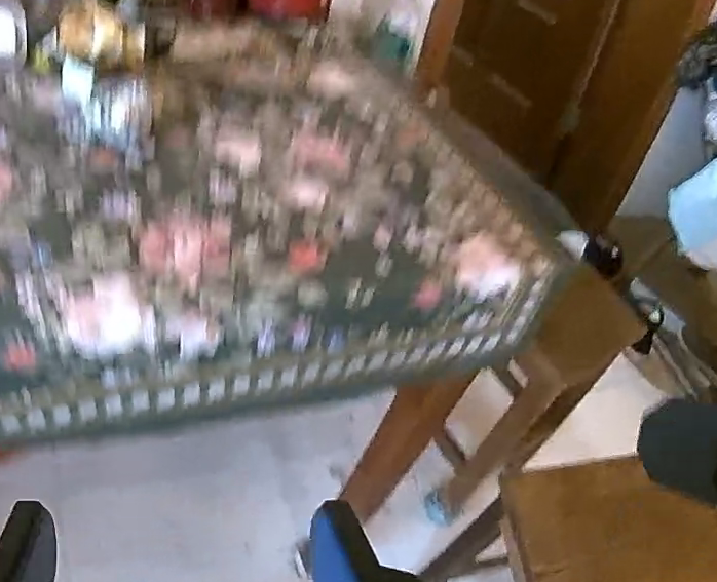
### At which pixel can you see the table, and how far away, in cm?
60,251, 35.3 cm

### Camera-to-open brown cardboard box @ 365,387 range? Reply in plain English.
I can't answer that: there isn't an open brown cardboard box in the photo.

